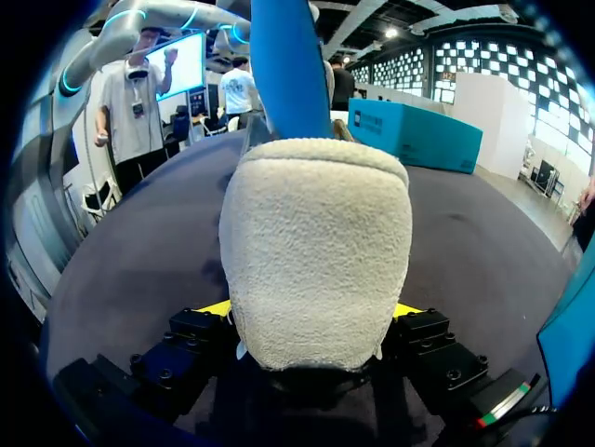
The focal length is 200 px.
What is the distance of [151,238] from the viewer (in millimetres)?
190

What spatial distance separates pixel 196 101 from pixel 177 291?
16.638 ft

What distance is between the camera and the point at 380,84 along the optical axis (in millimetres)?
5380

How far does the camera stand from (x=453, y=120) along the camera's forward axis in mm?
315

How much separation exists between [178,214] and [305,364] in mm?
262

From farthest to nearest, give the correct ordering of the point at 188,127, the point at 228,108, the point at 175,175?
1. the point at 228,108
2. the point at 188,127
3. the point at 175,175

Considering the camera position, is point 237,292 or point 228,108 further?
point 228,108

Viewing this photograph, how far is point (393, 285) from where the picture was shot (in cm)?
6.2

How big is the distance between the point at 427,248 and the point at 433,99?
733.5cm

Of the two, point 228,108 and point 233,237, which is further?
point 228,108

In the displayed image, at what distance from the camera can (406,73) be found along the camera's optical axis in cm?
451.1

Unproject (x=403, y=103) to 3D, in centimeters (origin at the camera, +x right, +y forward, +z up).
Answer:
(19.1, 30.7, 25.6)

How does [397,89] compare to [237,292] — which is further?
[397,89]

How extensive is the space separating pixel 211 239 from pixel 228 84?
9.775ft

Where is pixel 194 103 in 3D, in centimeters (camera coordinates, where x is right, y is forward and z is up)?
(-270.1, 327.9, 291.9)

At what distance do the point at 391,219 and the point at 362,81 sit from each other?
8.104 metres

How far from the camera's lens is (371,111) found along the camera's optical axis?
0.439m

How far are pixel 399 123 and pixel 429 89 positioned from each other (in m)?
7.105

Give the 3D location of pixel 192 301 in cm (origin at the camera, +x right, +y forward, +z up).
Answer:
(-9.5, 13.0, -5.9)

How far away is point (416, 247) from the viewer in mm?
183

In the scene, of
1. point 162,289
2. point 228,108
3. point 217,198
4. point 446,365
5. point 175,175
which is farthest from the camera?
point 228,108

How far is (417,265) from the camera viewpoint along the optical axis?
6.39 inches

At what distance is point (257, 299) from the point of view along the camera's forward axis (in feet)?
0.196
